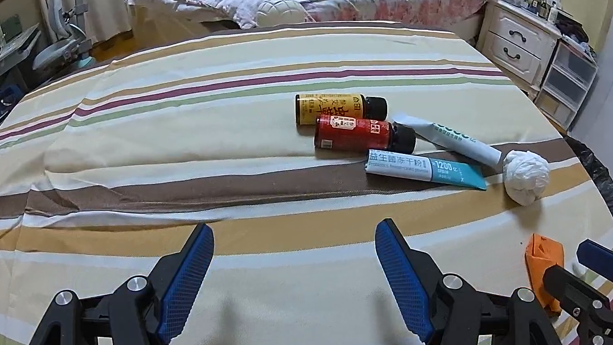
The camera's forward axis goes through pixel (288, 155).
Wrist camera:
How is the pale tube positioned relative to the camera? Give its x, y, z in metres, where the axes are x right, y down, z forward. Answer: (0.117, -0.014, 0.188)
